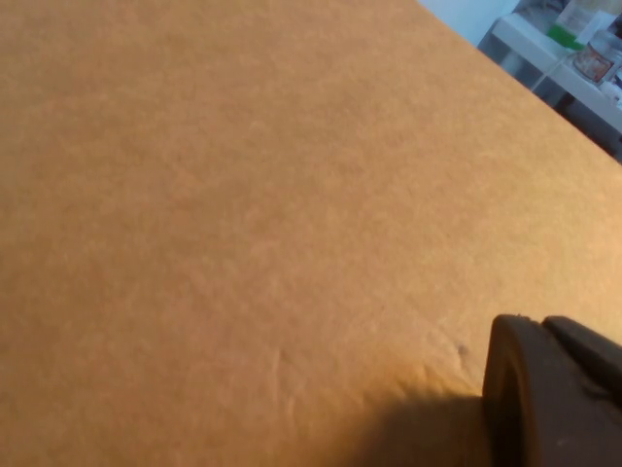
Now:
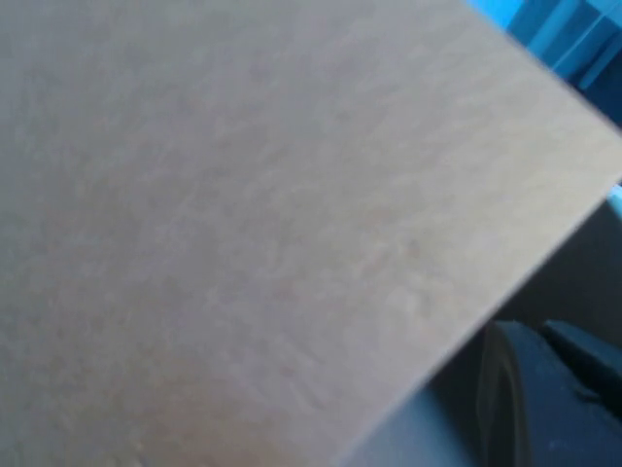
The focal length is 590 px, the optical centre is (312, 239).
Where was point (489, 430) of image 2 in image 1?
on the gripper
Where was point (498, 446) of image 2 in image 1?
on the gripper
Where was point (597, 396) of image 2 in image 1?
on the gripper
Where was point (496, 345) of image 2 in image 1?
on the gripper
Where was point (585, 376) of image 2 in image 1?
on the gripper
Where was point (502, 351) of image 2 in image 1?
on the gripper
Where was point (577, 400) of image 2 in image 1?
on the gripper
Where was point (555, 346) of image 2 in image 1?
on the gripper
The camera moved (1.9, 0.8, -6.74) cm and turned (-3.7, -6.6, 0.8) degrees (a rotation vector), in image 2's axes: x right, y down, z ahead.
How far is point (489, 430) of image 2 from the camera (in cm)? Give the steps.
Match in image 1: it moves with the camera, so can't triangulate
Depth ≈ 10.9 cm
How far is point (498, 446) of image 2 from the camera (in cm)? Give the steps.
Match in image 1: it moves with the camera, so can't triangulate
Depth ≈ 10.4 cm
